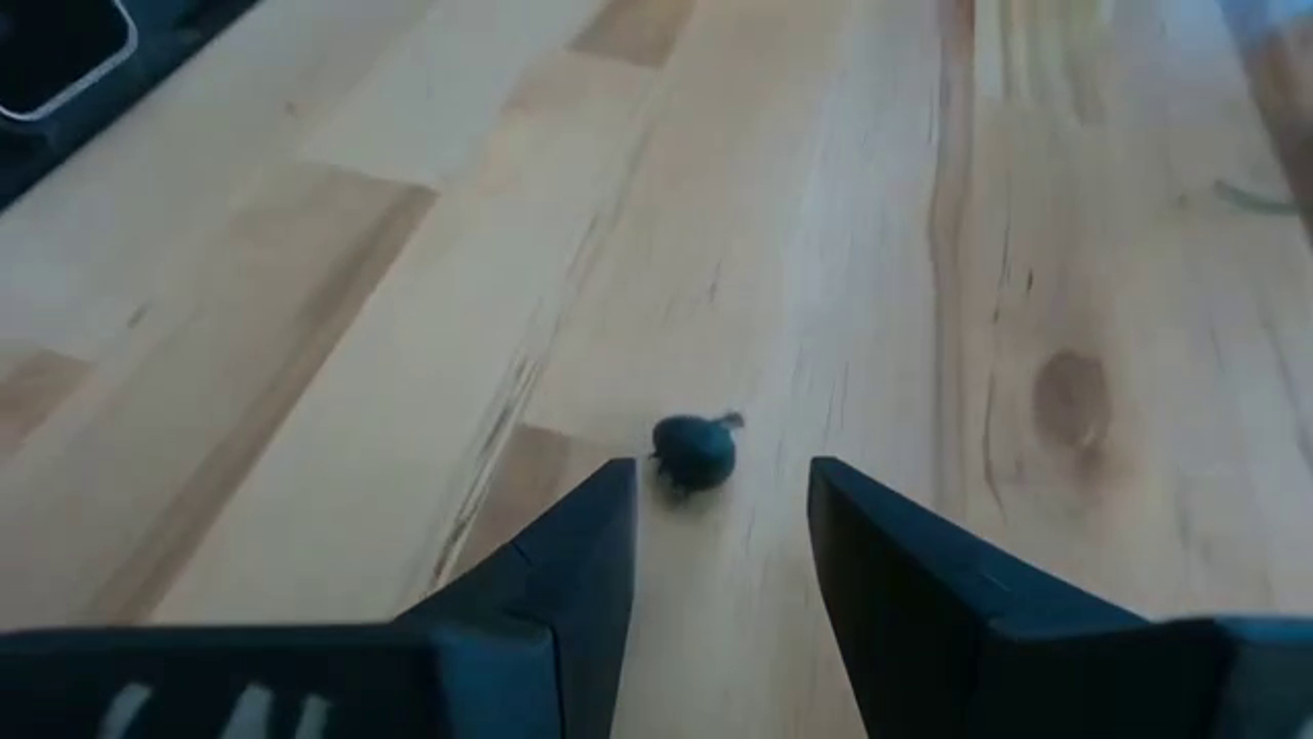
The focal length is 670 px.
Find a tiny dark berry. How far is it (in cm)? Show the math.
Position in the image: (694, 452)
Edges: (653, 459), (735, 456)
Apparent size = sqrt((735 - 653)^2 + (459 - 456)^2) = 82 px
Physical size: about 1.5 cm
Depth = focal length * physical size / apparent size = 670 * 1.5 / 82 = 12.3 cm
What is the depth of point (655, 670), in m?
0.108
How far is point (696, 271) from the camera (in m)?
0.157
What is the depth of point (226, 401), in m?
0.131
